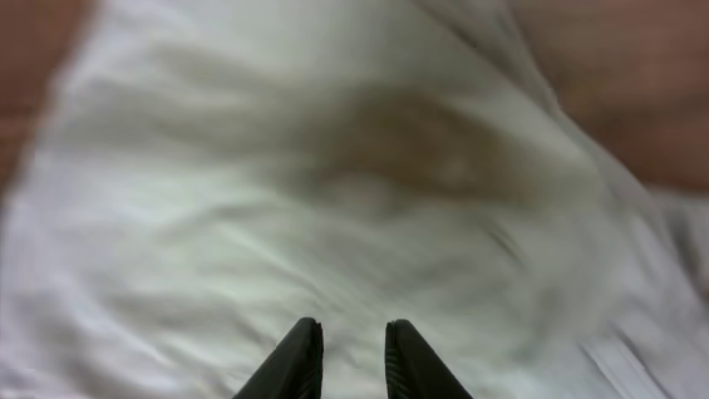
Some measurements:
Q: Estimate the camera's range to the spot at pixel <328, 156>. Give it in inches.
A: 7.5 inches
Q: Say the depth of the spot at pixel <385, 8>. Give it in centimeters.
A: 16.2 centimeters
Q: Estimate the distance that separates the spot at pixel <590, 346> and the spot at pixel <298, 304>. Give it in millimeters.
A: 154 millimeters
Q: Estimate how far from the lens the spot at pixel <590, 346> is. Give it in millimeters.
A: 208 millimeters
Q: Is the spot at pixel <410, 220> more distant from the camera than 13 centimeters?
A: yes
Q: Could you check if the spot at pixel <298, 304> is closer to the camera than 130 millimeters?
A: no
